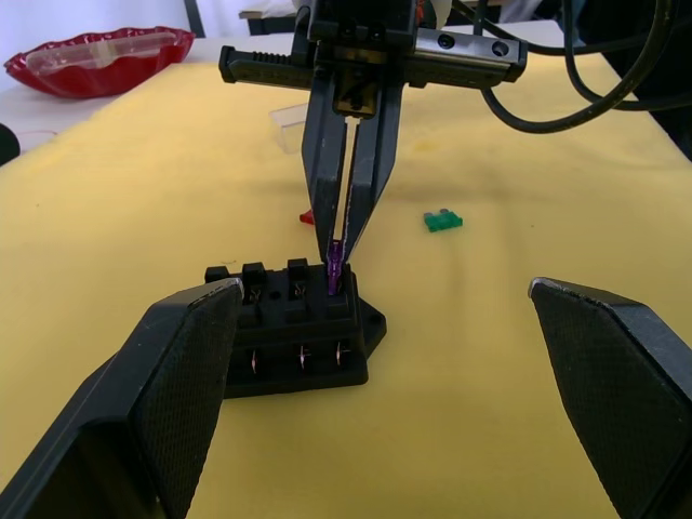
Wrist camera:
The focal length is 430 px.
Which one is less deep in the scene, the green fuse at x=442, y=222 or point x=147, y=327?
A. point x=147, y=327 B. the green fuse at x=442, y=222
A.

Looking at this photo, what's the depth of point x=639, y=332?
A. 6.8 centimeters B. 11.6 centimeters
A.

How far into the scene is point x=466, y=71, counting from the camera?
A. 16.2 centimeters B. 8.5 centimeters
A.

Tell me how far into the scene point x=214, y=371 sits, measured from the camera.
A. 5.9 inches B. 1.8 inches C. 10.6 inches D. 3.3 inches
D.

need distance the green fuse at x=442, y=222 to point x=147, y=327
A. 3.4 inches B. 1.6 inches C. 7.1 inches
C.

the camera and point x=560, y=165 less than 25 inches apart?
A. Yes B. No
A.

